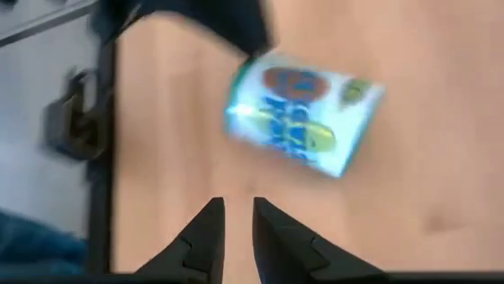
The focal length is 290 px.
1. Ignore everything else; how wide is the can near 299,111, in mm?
Roughly 53 millimeters.
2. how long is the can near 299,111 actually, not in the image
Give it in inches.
I'd say 3.3 inches.
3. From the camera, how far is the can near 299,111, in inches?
The camera is 6.6 inches from the can near 299,111.
